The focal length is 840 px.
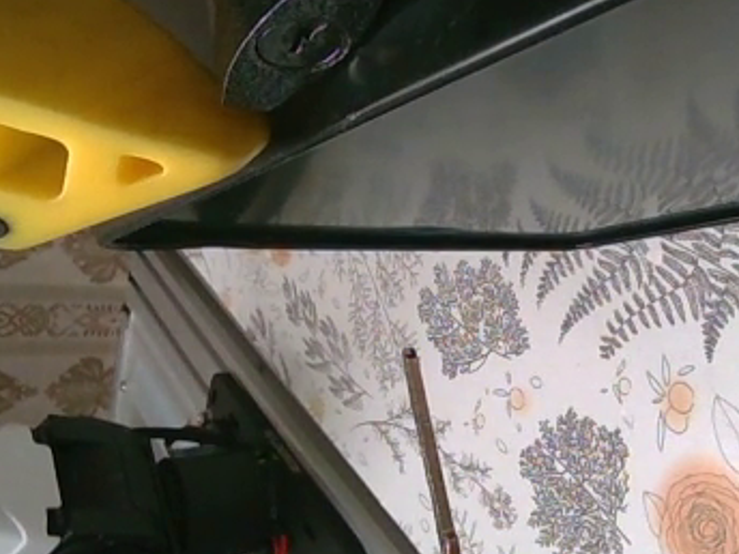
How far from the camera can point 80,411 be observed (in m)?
0.80

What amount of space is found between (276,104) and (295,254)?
384 mm

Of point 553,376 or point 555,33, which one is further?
point 553,376

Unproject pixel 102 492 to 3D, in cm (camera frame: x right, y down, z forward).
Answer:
(-13.2, 10.8, 42.8)

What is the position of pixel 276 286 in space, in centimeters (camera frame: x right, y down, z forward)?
(-5.5, 0.7, 52.1)

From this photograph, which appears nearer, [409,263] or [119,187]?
[119,187]

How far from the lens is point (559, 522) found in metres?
0.31

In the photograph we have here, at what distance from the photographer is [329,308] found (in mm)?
467

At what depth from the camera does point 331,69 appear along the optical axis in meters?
0.11

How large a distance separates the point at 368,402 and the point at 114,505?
0.446 ft

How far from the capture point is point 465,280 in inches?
14.44

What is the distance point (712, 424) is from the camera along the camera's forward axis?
0.844 feet

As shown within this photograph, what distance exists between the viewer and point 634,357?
28.5cm

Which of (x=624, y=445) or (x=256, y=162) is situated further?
(x=624, y=445)

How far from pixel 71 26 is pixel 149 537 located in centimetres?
35.7

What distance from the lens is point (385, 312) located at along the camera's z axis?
420mm

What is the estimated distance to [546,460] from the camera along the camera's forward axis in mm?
321

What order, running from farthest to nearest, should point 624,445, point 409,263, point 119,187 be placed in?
point 409,263, point 624,445, point 119,187

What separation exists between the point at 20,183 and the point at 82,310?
66.9 centimetres

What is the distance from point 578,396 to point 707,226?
3.27 inches

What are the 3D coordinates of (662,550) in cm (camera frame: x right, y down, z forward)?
(10.0, 9.4, 27.2)

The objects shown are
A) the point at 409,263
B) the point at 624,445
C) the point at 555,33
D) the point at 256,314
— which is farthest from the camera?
the point at 256,314

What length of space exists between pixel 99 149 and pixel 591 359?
225mm
